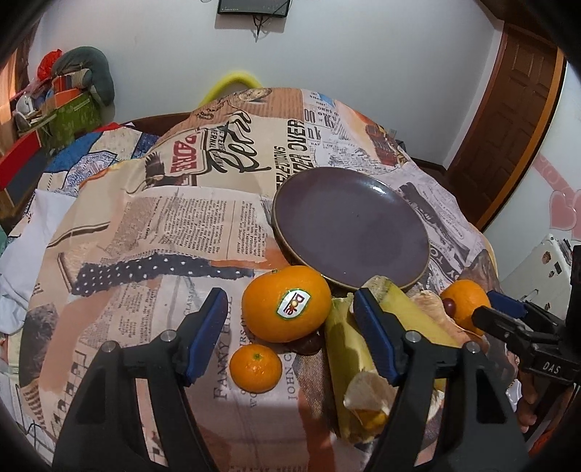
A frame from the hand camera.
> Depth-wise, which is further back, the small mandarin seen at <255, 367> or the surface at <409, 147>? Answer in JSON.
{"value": "surface at <409, 147>"}
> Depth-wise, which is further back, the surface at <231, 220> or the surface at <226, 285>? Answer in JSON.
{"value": "surface at <231, 220>"}
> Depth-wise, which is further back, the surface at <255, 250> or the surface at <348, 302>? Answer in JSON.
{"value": "surface at <255, 250>"}
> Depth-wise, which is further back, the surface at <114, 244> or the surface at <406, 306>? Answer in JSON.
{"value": "surface at <114, 244>"}
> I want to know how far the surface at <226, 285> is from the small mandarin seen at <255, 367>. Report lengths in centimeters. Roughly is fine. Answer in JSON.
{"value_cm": 8}
